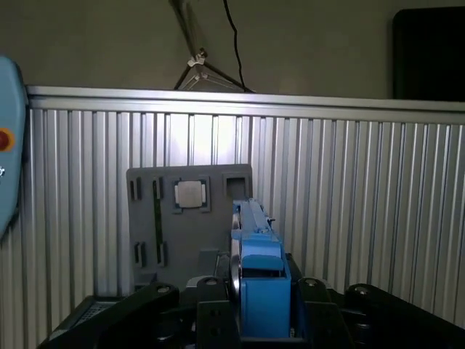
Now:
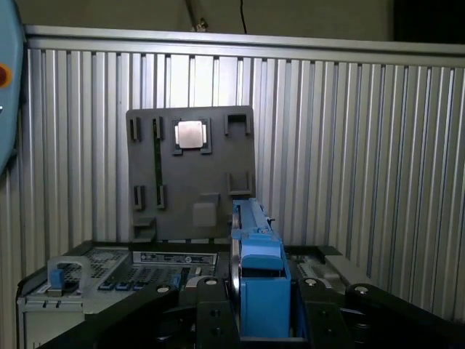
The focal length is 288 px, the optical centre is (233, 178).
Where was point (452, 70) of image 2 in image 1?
[448, 127]
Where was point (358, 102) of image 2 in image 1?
[356, 158]
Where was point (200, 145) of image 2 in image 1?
[200, 205]
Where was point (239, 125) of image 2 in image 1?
[238, 183]
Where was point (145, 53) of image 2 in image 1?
[145, 112]
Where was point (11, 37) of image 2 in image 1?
[14, 102]
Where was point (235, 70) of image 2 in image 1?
[234, 128]
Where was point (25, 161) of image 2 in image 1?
[26, 219]
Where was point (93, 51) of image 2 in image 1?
[94, 111]
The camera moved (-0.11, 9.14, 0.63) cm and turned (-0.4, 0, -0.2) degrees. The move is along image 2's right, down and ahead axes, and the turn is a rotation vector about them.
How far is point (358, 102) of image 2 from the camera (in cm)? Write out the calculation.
Same point in image 1: (356, 158)
Lens distortion: small
Corrected for the turn = (356, 158) rotated by (0.4, 0, 0.2) degrees = (356, 156)
Shift in y = 156 - 102 = 54 px
Pixels from centre = 156 - 178 = -22 px
Depth = (focal length * move down - pixels from centre * move ahead) / shift = (288 * 9.14 - (-22) * 0.63) / 54 = (2632.32 - (-13.86)) / 54 = 2646.18 / 54 = 49.0 cm
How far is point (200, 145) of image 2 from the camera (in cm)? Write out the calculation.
Same point in image 1: (200, 205)
Lens distortion: small
Corrected for the turn = (200, 205) rotated by (0.4, 0, 0.2) degrees = (200, 203)
Shift in y = 203 - 145 = 58 px
Pixels from centre = 203 - 178 = 25 px
Depth = (focal length * move down - pixels from centre * move ahead) / shift = (288 * 9.14 - 25 * 0.63) / 58 = (2632.32 - 15.75) / 58 = 2616.57 / 58 = 45.1 cm
